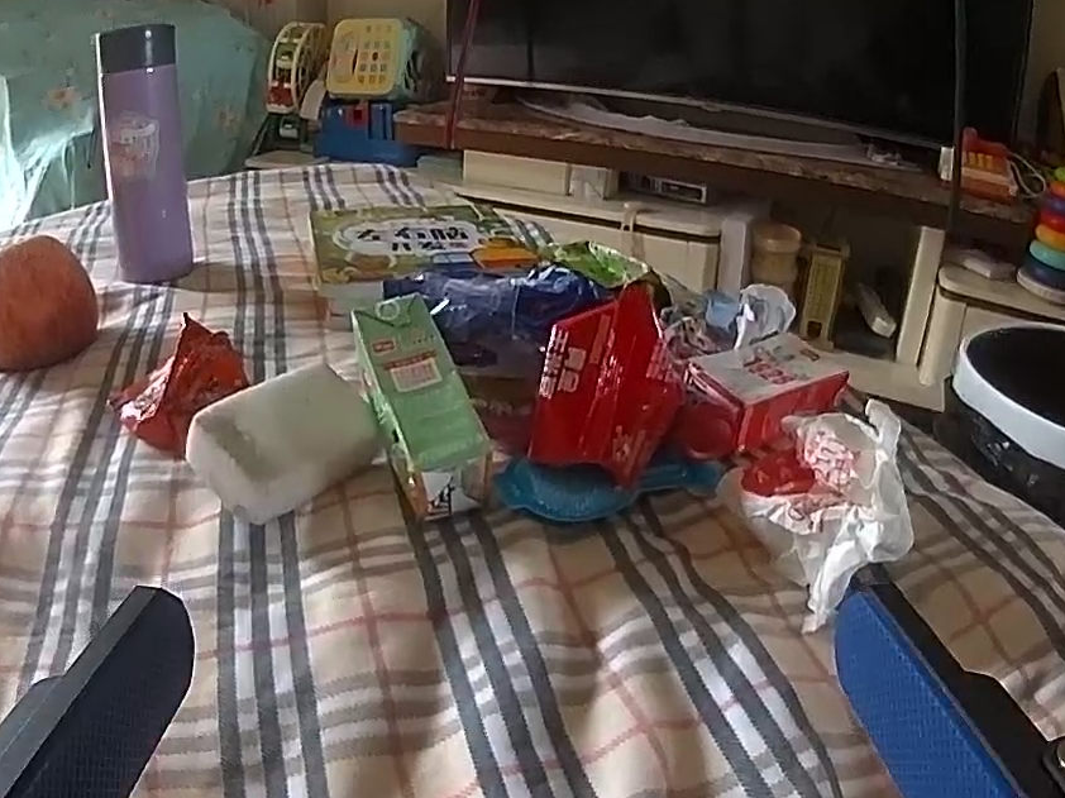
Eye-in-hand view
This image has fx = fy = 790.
Question: farther from camera: the small red packet or the green drink carton at (419, 409)?
A. the small red packet
B. the green drink carton
Answer: A.

Question: Measure the width of the red snack bag at (607, 388) from the image.
A. 13 cm
B. 6 cm
C. 3 cm
Answer: B.

Question: distance camera the red-and-white carton at (772, 381)
A. 55 cm
B. 79 cm
C. 39 cm
D. 27 cm
Answer: C.

Question: Which object has the greater depth, the green book or the crumpled white bag at (840, 501)?
A. the green book
B. the crumpled white bag
Answer: A.

Question: Which is farther from the spot the photo was taken from, the orange-red fruit or the red snack bag at (607, 388)?
A. the red snack bag
B. the orange-red fruit
Answer: B.

Question: closer to camera: the purple flask or the table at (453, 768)?
A. the table
B. the purple flask
Answer: A.

